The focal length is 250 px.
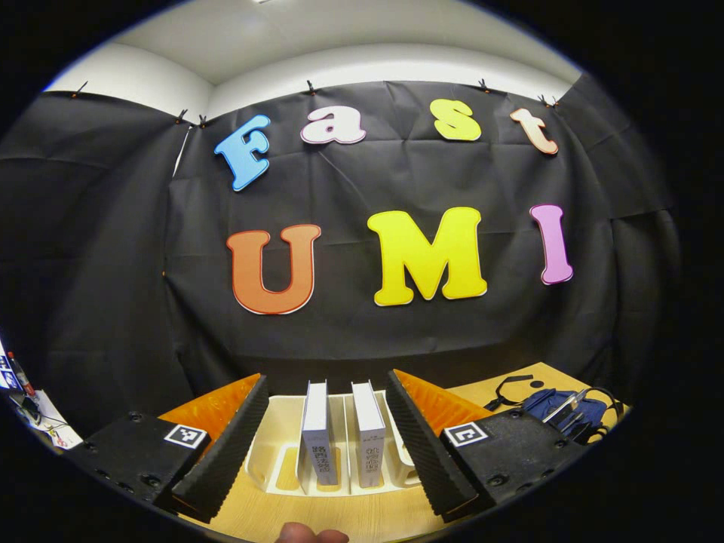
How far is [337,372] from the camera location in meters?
0.619

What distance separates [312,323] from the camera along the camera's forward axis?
626 mm

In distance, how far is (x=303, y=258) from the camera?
0.642 m

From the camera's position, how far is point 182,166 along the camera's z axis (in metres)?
0.658

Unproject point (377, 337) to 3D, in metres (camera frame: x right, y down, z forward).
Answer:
(0.045, 0.200, 0.619)

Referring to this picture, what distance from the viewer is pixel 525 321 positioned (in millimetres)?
601

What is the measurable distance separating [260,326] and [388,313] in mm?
365

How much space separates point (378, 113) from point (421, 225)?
49.7cm

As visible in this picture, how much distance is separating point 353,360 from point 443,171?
0.686 m

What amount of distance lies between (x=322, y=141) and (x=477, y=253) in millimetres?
614

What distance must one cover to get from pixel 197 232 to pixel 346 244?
49.7 centimetres

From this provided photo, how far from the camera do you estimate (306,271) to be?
64.0 centimetres

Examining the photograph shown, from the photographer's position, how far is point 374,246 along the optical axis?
64.1cm

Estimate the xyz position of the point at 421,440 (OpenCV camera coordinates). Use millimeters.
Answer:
(30, 84, 78)

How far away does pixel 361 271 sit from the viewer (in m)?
0.635

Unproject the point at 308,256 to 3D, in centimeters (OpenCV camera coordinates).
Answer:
(-14.5, -4.9, 64.3)

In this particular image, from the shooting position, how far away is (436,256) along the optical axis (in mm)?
626

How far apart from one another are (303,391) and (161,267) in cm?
68.2
